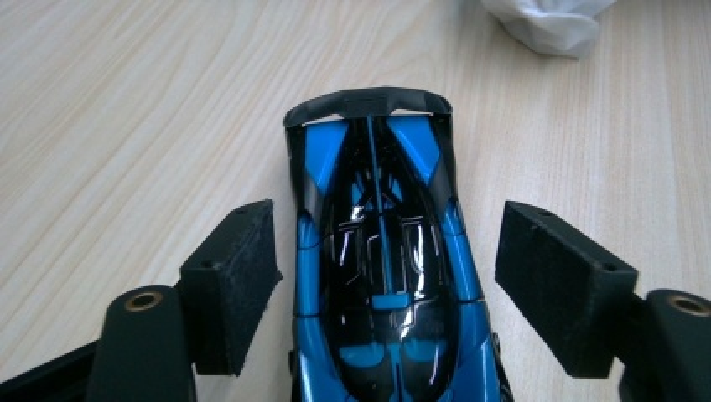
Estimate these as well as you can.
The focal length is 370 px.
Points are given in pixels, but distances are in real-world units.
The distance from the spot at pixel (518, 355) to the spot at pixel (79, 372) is 132 mm.
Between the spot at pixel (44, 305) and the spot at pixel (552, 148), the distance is 235 mm.
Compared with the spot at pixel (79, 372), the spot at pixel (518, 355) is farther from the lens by 73 mm.
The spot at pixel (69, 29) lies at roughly 231 mm from the camera.
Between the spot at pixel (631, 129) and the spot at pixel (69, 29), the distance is 333 mm.
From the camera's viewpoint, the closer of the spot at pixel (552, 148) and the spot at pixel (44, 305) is the spot at pixel (44, 305).
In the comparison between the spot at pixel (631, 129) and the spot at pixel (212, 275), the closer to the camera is the spot at pixel (212, 275).
